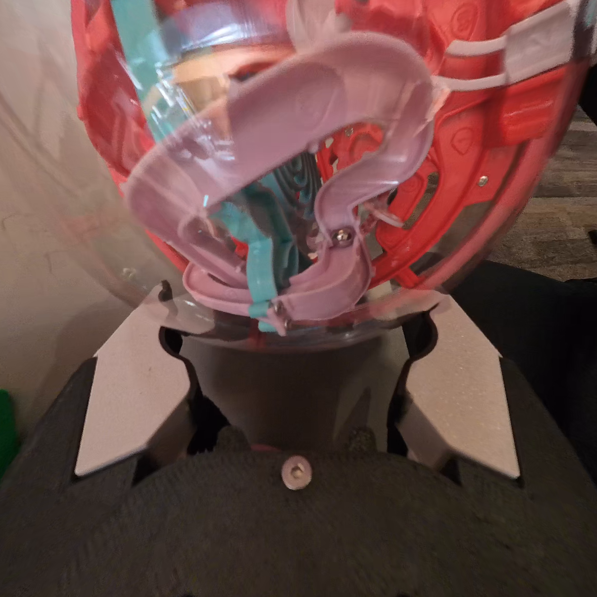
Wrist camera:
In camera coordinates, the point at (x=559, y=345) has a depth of 0.247 m.
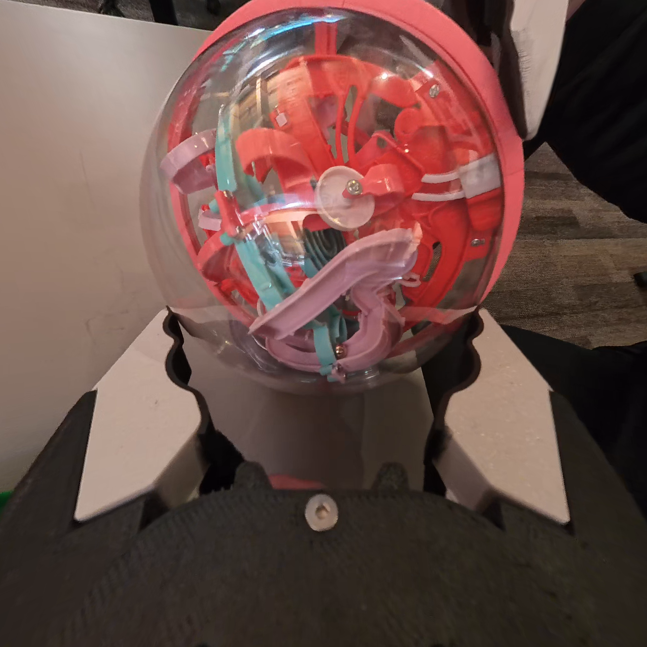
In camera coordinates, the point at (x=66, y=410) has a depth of 0.175 m.
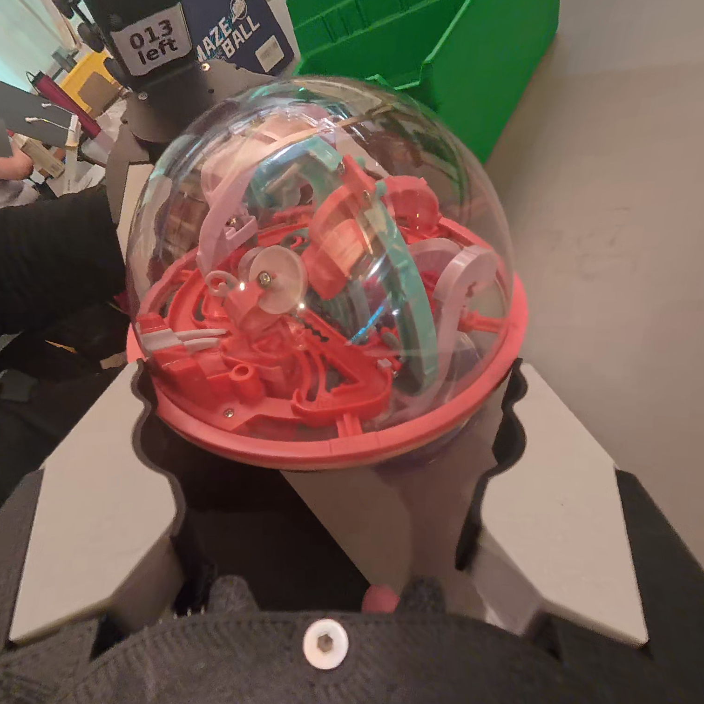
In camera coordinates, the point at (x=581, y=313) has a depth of 0.212 m.
